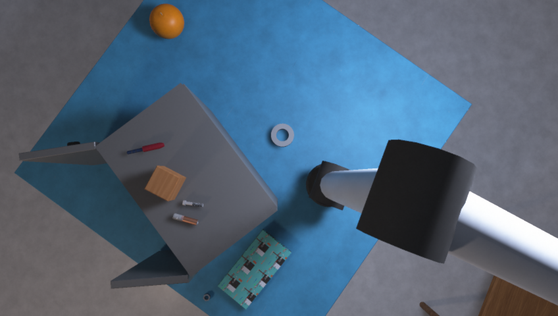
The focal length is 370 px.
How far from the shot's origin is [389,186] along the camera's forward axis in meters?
0.32

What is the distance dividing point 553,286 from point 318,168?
57.7cm

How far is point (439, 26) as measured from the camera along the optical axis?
1.78 meters

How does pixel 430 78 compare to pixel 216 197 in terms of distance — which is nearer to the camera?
pixel 216 197

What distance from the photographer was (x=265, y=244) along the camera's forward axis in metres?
0.90

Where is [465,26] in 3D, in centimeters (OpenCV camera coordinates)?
(90.6, -64.1, 177.6)

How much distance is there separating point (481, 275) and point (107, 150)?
173.5 cm

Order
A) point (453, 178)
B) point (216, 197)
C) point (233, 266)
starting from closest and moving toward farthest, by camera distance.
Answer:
point (453, 178) → point (216, 197) → point (233, 266)

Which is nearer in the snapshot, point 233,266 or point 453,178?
point 453,178

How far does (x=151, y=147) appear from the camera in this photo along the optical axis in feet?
2.15

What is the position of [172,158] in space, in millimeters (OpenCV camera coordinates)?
(-193, 1, 666)

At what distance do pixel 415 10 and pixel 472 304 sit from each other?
4.665ft

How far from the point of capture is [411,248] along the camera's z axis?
0.30 m

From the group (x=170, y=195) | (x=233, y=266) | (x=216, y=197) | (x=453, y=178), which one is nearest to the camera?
(x=453, y=178)

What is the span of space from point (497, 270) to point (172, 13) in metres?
0.84

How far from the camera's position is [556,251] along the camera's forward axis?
1.165 feet

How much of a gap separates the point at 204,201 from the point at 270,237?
0.29 meters

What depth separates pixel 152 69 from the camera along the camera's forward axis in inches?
37.30

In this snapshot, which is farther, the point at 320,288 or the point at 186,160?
the point at 320,288

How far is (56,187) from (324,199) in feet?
2.23

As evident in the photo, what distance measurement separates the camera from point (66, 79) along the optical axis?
1761 millimetres

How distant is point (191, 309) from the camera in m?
1.71

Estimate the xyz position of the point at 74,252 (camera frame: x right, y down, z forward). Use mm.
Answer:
(-960, 444, 1719)
